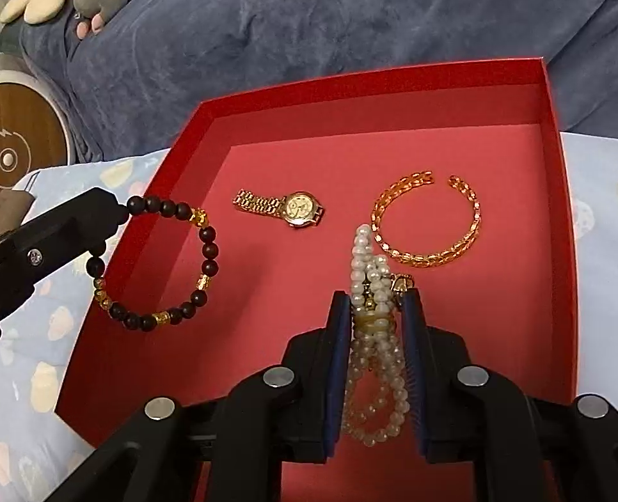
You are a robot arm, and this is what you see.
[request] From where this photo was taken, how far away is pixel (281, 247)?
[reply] 237 millimetres, roughly.
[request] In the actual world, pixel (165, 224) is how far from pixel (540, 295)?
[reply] About 230 millimetres apart.
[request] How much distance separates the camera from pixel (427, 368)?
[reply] Roughly 85 millimetres.
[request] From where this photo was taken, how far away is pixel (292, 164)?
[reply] 269 millimetres, roughly.
